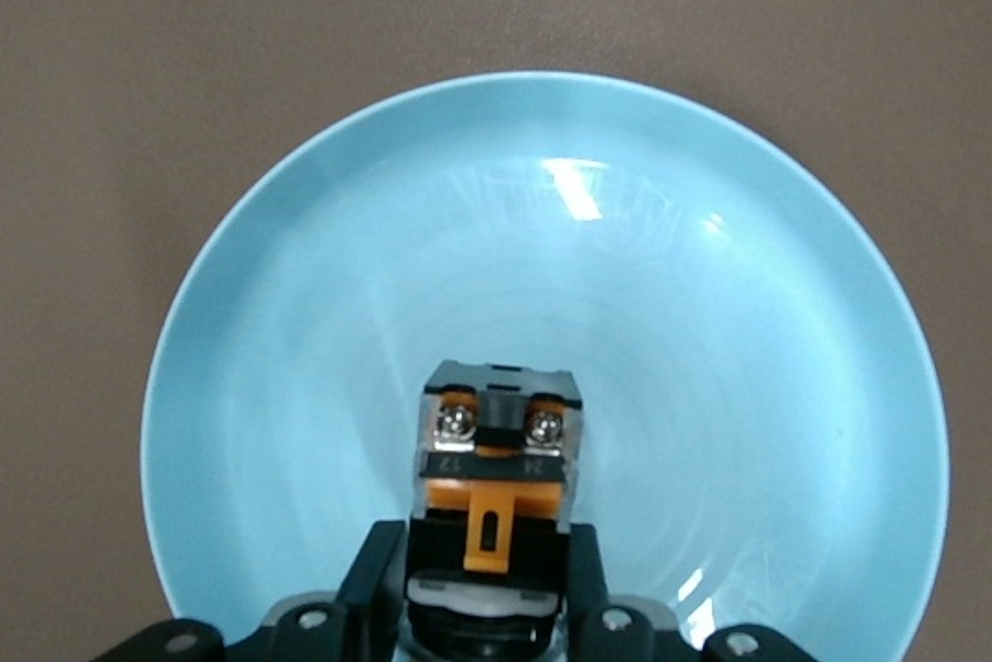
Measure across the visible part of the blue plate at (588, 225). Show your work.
Physical size ≈ 17.6 cm
Edges: (162, 335), (941, 404)
Size in pixels = √((941 - 162)² + (404 - 335)²) = 782 px
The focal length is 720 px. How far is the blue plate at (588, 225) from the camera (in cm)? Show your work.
Distance = focal length × physical size / size in pixels = 720 × 17.6 / 782 = 16.2 cm
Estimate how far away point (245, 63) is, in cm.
17.9
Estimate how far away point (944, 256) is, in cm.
17.4
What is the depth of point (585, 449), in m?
0.180
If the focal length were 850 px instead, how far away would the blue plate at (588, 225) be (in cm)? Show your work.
Distance = focal length × physical size / size in pixels = 850 × 17.6 / 782 = 19.1 cm
